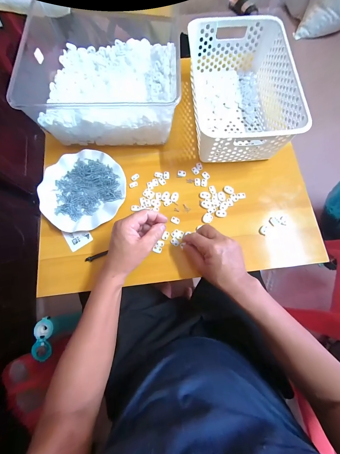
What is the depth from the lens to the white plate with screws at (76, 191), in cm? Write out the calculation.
Edges: (37, 191), (125, 191)
True size across the line of sight ~ 19.5 cm
Size in pixels = 125 - 37 = 88 px
Focal length ~ 200 px
Depth = focal length * true size / size in pixels = 200 * 19.5 / 88 = 44.3 cm
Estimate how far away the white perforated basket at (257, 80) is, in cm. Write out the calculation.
Edges: (249, 16), (249, 161)
True size across the line of sight ~ 32.9 cm
Size in pixels = 161 - 16 = 145 px
Depth = focal length * true size / size in pixels = 200 * 32.9 / 145 = 45.4 cm
